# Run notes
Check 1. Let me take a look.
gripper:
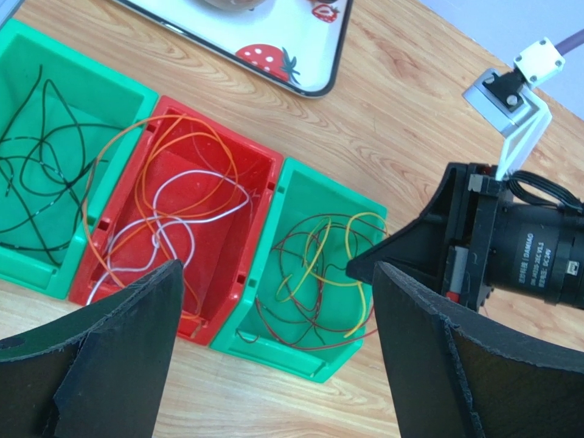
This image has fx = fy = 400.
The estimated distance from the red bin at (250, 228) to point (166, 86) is 20 centimetres.
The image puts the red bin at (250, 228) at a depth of 34 centimetres.
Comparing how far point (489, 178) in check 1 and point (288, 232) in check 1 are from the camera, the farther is point (288, 232) in check 1.
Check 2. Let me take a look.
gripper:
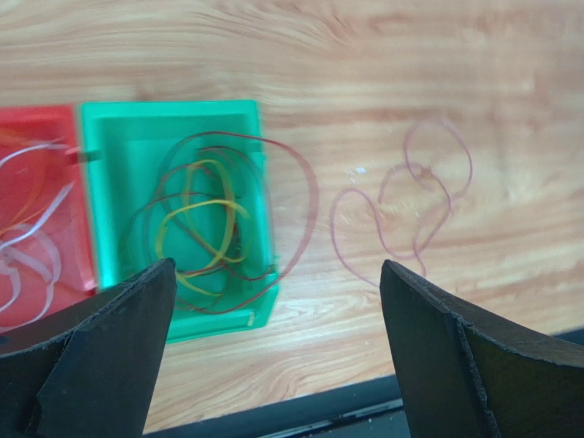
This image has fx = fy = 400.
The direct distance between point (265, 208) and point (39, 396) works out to 23 centimetres.
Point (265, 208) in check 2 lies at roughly 29 centimetres from the camera.
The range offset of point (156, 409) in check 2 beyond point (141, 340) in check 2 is 22 centimetres.
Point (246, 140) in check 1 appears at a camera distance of 35 centimetres.
